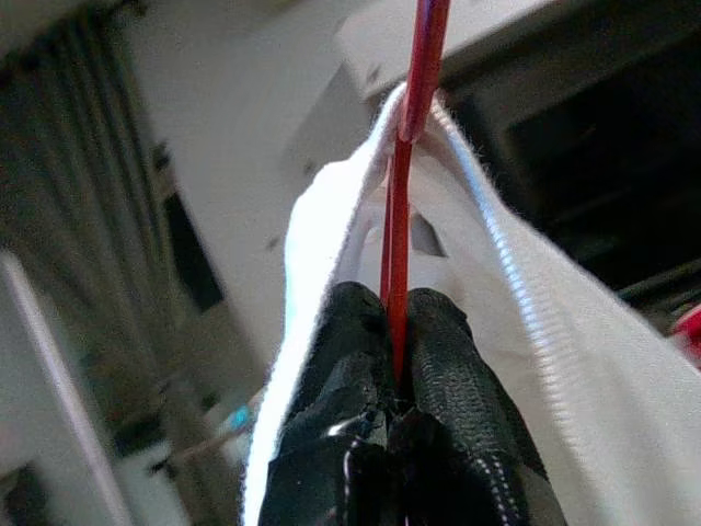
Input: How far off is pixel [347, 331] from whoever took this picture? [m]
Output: 0.072 metres
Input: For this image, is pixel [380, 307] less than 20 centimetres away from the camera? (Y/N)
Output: Y
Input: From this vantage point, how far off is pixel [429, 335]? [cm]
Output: 7.3 centimetres
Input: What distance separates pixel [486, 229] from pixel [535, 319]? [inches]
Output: 0.9 inches
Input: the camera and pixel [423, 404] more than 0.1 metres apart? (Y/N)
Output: N
